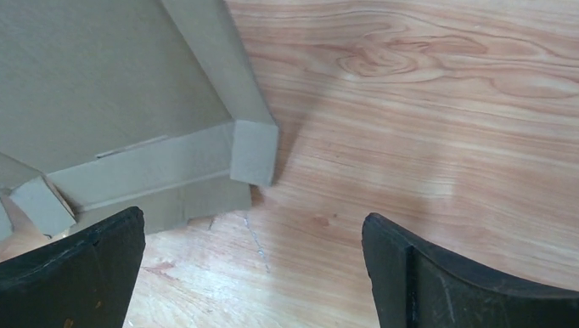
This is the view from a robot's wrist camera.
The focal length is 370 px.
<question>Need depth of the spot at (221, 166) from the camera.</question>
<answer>Looks like 9.0 in.</answer>
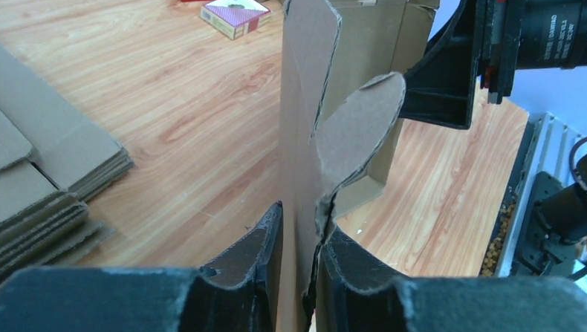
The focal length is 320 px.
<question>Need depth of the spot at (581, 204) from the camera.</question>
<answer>Looks like 15.1 in.</answer>
